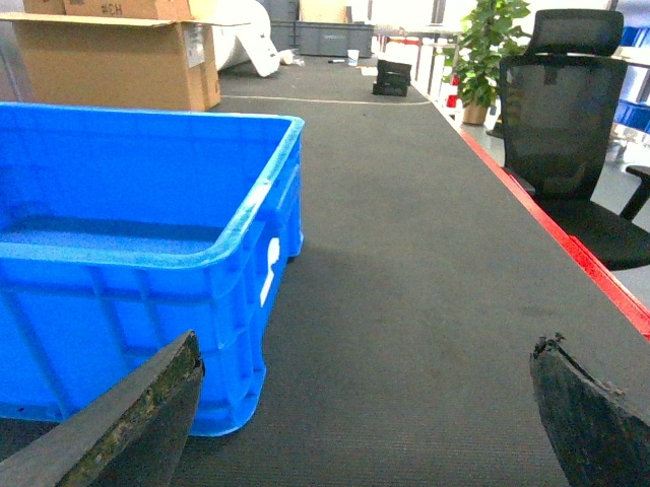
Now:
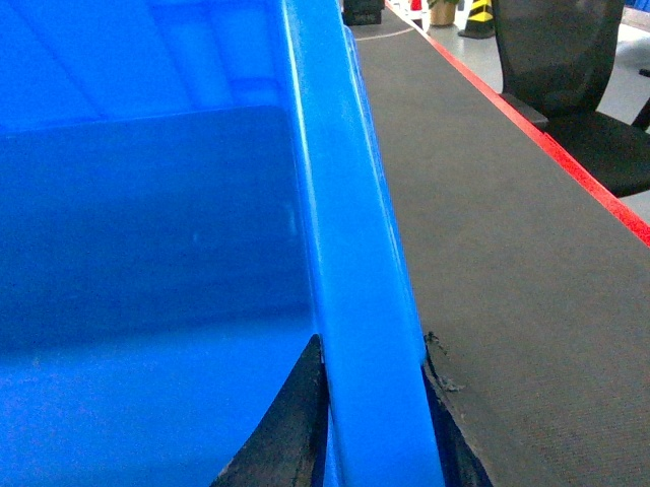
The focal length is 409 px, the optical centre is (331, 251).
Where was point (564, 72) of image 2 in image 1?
[560, 162]
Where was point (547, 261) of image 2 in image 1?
[478, 246]
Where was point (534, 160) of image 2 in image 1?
[495, 193]
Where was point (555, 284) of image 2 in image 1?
[478, 258]
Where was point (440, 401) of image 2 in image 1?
on the gripper
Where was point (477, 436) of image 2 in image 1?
on the gripper
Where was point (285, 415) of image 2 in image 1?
on the gripper
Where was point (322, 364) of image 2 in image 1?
on the gripper
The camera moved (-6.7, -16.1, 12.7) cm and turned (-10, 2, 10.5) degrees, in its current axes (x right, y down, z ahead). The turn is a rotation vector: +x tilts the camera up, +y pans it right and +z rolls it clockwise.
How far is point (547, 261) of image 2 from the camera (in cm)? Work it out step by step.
Same point in image 1: (478, 246)
Lens distortion: small
Corrected for the turn = (478, 246) rotated by (10, -2, -10.5) degrees = (455, 149)
Shift in y = 149 − 261 = -112 px
Pixels from centre = 149 − 251 = -102 px
Depth = (focal length × move down − pixels from centre × move ahead) ÷ shift = (409 × (-16.1) − (-102) × 12.7) ÷ (-112) = (-6584.9 − (-1295.4)) ÷ (-112) = -5289.5 ÷ (-112) = 47.2 cm
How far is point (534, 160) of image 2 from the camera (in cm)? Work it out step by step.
Same point in image 1: (495, 193)
Lens distortion: small
Corrected for the turn = (495, 193) rotated by (10, -2, -10.5) degrees = (466, 90)
Shift in y = 90 − 160 = -70 px
Pixels from centre = 90 − 251 = -161 px
Depth = (focal length × move down − pixels from centre × move ahead) ÷ shift = (409 × (-16.1) − (-161) × 12.7) ÷ (-70) = (-6584.9 − (-2044.7)) ÷ (-70) = -4540.2 ÷ (-70) = 64.9 cm
